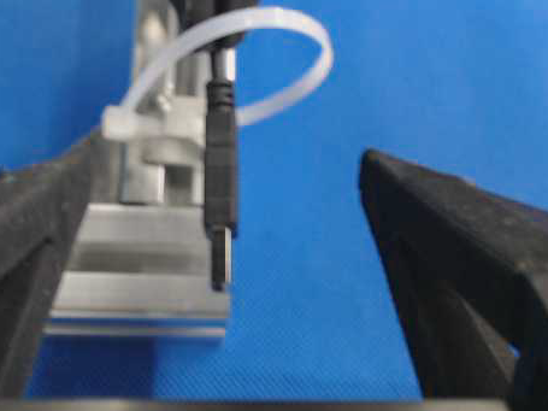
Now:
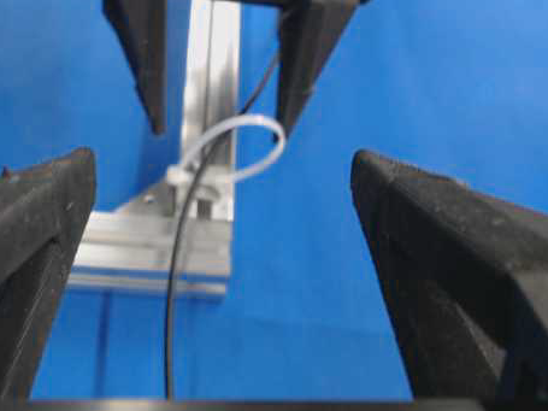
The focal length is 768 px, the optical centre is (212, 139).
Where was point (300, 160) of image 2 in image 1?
[351, 66]
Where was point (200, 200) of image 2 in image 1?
[170, 166]
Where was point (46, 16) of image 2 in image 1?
out of view
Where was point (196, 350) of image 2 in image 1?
out of view
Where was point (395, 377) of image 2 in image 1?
out of view
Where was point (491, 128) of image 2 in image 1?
out of view
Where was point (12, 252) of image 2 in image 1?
on the gripper
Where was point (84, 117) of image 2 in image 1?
out of view
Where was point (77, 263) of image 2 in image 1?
out of view
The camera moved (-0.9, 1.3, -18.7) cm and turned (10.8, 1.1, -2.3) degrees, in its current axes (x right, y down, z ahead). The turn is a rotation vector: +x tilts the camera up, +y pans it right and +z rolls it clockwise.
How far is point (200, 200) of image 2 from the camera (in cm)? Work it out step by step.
In image 1: (170, 166)
Lens distortion: small
Corrected for the turn = (170, 166) rotated by (-10.8, -1.1, 2.3) degrees = (150, 312)
Disparity in y = 312 - 200 = 112 px
Pixels from centre = 312 - 139 = 173 px
Depth = (focal length * move down - pixels from centre * move ahead) / disparity = (768 * 1.3 - 173 * (-18.7)) / 112 = (998.4 - (-3235.1)) / 112 = 4233.5 / 112 = 37.8 cm
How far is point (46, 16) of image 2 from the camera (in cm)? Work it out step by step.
In image 1: out of view, so can't triangulate
Depth by eye ≈ 49.2 cm
